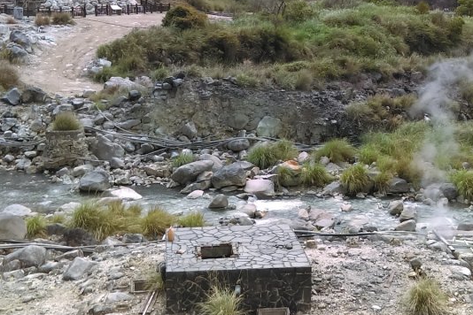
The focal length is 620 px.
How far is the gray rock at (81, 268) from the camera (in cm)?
567.6
